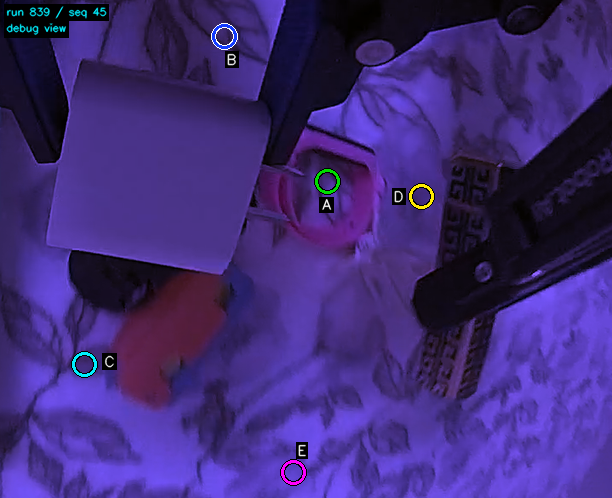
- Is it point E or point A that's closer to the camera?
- point A
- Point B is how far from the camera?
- approx. 19.6 centimetres
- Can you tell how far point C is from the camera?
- approx. 20.7 centimetres
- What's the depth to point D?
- approx. 28.5 centimetres
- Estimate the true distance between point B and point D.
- approx. 14.0 centimetres
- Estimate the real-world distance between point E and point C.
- approx. 16.1 centimetres
